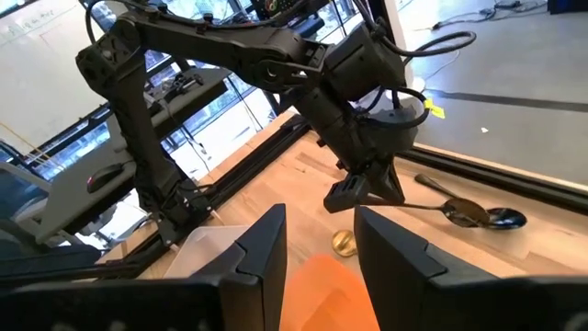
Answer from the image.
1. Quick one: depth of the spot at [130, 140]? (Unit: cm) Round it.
50 centimetres
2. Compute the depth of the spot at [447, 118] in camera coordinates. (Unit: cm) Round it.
190 centimetres
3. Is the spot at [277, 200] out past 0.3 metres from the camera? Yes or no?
Yes
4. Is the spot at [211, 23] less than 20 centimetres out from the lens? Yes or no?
No
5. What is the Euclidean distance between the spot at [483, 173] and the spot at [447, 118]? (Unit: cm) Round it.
166 centimetres
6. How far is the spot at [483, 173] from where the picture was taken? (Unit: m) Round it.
0.42 metres
